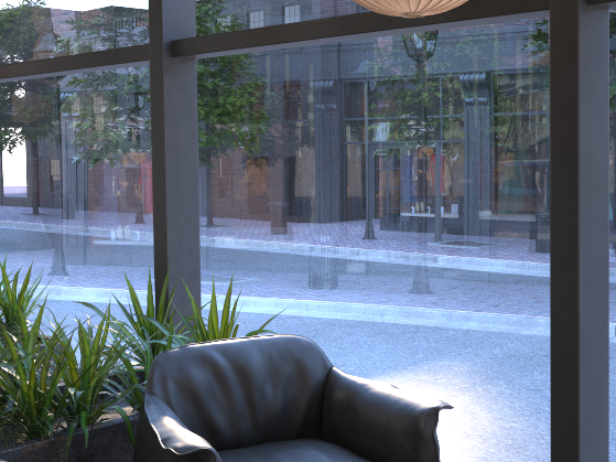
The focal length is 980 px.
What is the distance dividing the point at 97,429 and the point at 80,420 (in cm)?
16

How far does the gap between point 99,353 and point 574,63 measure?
203cm

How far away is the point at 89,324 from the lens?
14.3 ft

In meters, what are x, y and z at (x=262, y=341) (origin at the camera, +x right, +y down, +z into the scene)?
(-0.17, 0.42, 3.70)

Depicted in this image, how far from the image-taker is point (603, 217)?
318 cm

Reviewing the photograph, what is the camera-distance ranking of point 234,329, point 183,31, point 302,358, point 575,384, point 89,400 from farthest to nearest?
point 183,31 > point 234,329 > point 302,358 > point 89,400 > point 575,384

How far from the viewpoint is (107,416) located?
4030mm

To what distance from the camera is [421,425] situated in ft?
10.8

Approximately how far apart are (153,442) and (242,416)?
462 millimetres

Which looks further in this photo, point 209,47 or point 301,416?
point 209,47

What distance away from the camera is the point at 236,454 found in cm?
347

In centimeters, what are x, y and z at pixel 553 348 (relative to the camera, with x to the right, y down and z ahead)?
(78, 38, 316)

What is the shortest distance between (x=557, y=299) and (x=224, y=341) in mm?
1231

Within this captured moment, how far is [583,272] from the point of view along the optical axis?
3104 mm

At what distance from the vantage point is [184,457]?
2977 mm

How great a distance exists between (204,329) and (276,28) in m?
1.27

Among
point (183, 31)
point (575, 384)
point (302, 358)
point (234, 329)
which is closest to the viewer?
point (575, 384)

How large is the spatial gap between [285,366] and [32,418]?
36.9 inches

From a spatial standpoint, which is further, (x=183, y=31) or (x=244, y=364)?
(x=183, y=31)

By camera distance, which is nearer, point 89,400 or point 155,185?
point 89,400

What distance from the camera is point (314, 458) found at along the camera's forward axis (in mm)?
3390

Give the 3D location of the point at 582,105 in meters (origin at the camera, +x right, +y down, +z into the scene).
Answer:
(0.85, -0.39, 3.06)

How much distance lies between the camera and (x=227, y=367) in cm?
358
